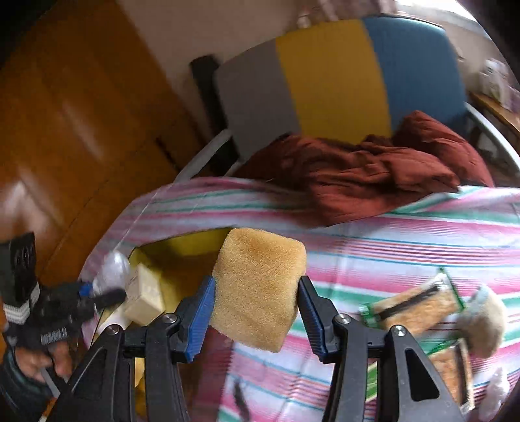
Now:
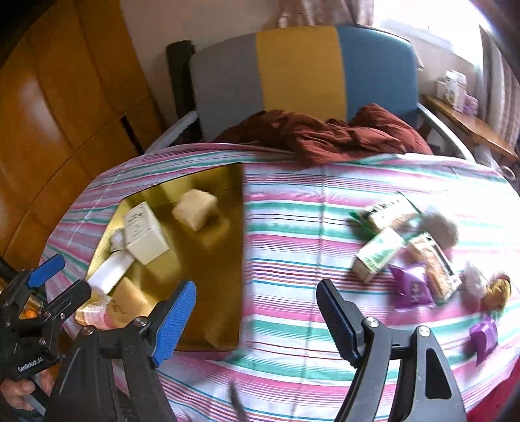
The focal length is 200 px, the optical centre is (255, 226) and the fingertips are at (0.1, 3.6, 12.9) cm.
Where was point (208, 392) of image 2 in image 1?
out of view
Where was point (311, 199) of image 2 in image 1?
[321, 278]
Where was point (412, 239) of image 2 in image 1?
[436, 352]
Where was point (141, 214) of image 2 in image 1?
[134, 280]
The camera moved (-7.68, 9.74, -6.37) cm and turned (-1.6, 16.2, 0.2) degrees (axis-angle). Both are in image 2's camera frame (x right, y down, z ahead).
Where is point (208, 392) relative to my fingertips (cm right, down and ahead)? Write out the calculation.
In image 1: out of view, so can't triangulate
Depth by eye: about 15.4 cm
Right of the camera: about -5.0 cm
Down from the camera: about 17.8 cm
Offset = (right, down, depth) - fingertips = (-5.0, 17.8, 15.4) - (0.1, 3.6, 12.9) = (-5.1, 14.2, 2.5) cm
Between the fingers? no
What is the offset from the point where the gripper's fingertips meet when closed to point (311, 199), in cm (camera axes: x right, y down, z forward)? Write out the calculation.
In image 1: (321, 278)
Lens distortion: small
With the camera's turn undone = (321, 278) rotated by (1.6, -16.2, -0.2) degrees = (262, 270)
Parallax in y = 270 - 199 = 71 px
Pixels from centre = 270 - 226 = 44 px
Depth = (focal length * move down - pixels from centre * move ahead) / parallax = (200 * 9.74 - 44 * (-6.37)) / 71 = (1948 - (-280.28)) / 71 = 2228.28 / 71 = 31.4 cm
Right of the camera: about 9.1 cm
Down from the camera: about -4.4 cm
Offset = (right, down, depth) - fingertips = (9.1, -4.4, 31.4) - (0.1, 3.6, 12.9) = (9.0, -8.0, 18.5) cm
Between the fingers? no
